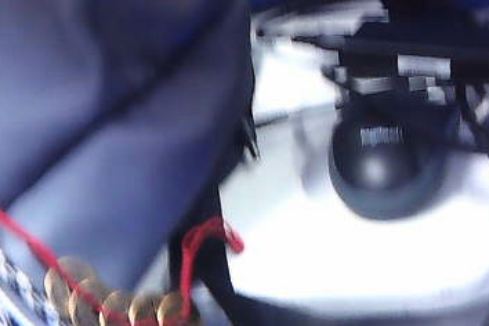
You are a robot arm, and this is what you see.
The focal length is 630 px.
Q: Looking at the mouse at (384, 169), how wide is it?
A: about 5.5 cm
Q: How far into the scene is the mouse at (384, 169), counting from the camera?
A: about 29.7 cm
